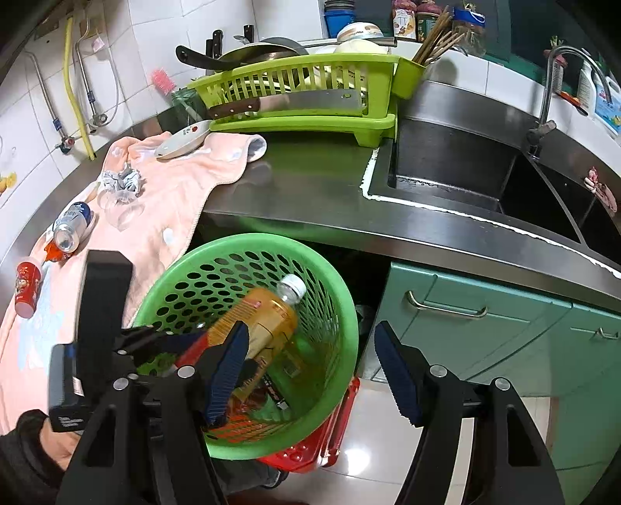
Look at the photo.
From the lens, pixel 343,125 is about 13.9 inches away.
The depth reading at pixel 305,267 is 11.5 inches.
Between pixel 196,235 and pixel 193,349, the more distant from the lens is pixel 196,235.
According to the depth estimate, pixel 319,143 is 16.5 inches from the camera.
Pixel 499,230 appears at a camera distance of 9.3 inches.
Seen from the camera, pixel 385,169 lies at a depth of 13.0 inches.
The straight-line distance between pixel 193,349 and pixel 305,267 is 6.3 inches.
